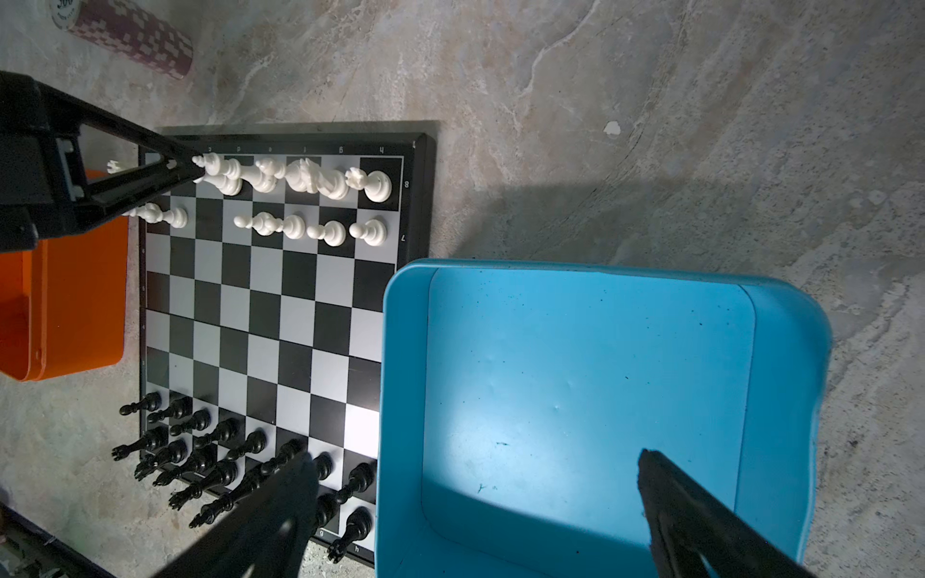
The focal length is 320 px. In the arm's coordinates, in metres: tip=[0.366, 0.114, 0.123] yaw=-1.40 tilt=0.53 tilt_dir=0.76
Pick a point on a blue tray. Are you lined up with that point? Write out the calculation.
Blue tray: at (550, 368)
Where the gripper would land: (528, 365)
Offset right in the image ≈ 0.014 m
Offset up in the image ≈ 0.000 m
Image right, in the arm's axes = (cos(yaw), sin(yaw)) = (cos(-1.40), sin(-1.40)) = (0.170, -0.985)
Image up, in the arm's axes = (-sin(yaw), cos(yaw)) = (0.985, 0.170)
Move = offset right × image right + offset up × image up = 0.014 × (0.170, -0.985) + 0.000 × (0.985, 0.170) = (0.002, -0.014) m
New position = tip + move = (0.366, 0.114) + (0.002, -0.014) = (0.368, 0.100) m
Length of the move = √(0.002² + (-0.014)²) = 0.014 m
Lined up (within 0.02 m)? 0.014 < 0.02, so yes
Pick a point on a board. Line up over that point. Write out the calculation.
Board: at (261, 311)
Where the gripper would land: (528, 365)
Offset right in the image ≈ -0.202 m
Offset up in the image ≈ 0.027 m
Image right, in the arm's axes = (cos(yaw), sin(yaw)) = (cos(-1.40), sin(-1.40)) = (0.170, -0.985)
Image up, in the arm's axes = (-sin(yaw), cos(yaw)) = (0.985, 0.170)
Move = offset right × image right + offset up × image up = -0.202 × (0.170, -0.985) + 0.027 × (0.985, 0.170) = (-0.008, 0.204) m
New position = tip + move = (0.366, 0.114) + (-0.008, 0.204) = (0.358, 0.318) m
Length of the move = √((-0.008)² + 0.204²) = 0.204 m
Lined up before the move (within 0.02 m)? 0.204 ≥ 0.02, so no
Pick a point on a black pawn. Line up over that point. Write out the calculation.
Black pawn: at (200, 420)
Where the gripper would land: (528, 365)
Offset right in the image ≈ -0.269 m
Offset up in the image ≈ -0.060 m
Image right, in the arm's axes = (cos(yaw), sin(yaw)) = (cos(-1.40), sin(-1.40)) = (0.170, -0.985)
Image up, in the arm's axes = (-sin(yaw), cos(yaw)) = (0.985, 0.170)
Move = offset right × image right + offset up × image up = -0.269 × (0.170, -0.985) + (-0.060) × (0.985, 0.170) = (-0.105, 0.255) m
New position = tip + move = (0.366, 0.114) + (-0.105, 0.255) = (0.261, 0.369) m
Length of the move = √((-0.105)² + 0.255²) = 0.276 m
Lined up before the move (within 0.02 m)? 0.276 ≥ 0.02, so no
